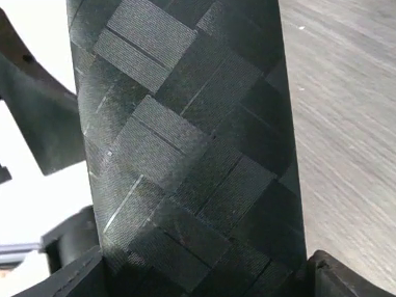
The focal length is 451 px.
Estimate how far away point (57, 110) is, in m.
0.23
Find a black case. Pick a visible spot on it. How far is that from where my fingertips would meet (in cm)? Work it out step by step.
Where the fingertips would meet: at (207, 256), depth ≈ 14.9 cm
Black case: at (192, 186), depth ≈ 12.0 cm
Forward = object depth - fingertip depth = 12.0 - 14.9 = -2.9 cm
Right of the fingertips ≈ -0.3 cm
Down from the fingertips ≈ -2.2 cm
Distance = √(forward² + right² + down²) = √((-2.9)² + (-0.3)² + (-2.2)²) = 3.7 cm
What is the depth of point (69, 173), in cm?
74.0
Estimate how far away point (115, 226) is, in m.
0.13
